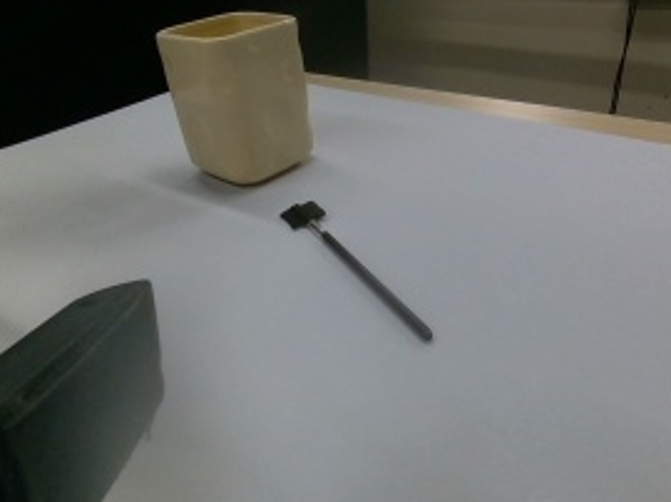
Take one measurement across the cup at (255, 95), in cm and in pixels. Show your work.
True size ≈ 9.6 cm
Edges: (178, 113), (304, 84)
Size in pixels = √((304 − 178)² + (113 − 84)²) = 129 px
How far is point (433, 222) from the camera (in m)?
0.34
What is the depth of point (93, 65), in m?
0.90
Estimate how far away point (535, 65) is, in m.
1.49
